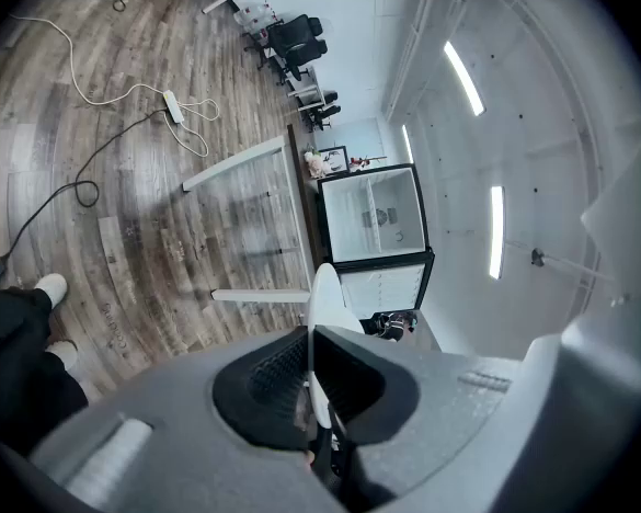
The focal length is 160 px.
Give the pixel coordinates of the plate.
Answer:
[323, 306]

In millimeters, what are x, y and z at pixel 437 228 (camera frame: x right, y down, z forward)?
(3740, -847, 4620)

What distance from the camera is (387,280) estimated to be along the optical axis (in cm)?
73.4

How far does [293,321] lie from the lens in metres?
2.08

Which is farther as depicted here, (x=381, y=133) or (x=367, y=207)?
(x=381, y=133)

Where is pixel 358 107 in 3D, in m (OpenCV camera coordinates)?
(1.306, -4.858, 4.200)

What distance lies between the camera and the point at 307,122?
4029 millimetres

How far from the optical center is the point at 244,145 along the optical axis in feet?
4.50

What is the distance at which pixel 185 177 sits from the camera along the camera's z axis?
776 millimetres

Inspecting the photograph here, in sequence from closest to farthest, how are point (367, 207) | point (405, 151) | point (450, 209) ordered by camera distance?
point (367, 207) → point (450, 209) → point (405, 151)

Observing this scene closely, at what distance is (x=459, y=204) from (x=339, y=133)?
4364 mm

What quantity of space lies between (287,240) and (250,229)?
79.3cm

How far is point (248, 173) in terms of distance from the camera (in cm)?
142.3

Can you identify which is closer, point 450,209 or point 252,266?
point 252,266

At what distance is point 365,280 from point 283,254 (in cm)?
145.7

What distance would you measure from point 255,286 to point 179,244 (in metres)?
0.79

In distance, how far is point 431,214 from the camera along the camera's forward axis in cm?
481.2

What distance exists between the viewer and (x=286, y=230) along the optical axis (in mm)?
2180
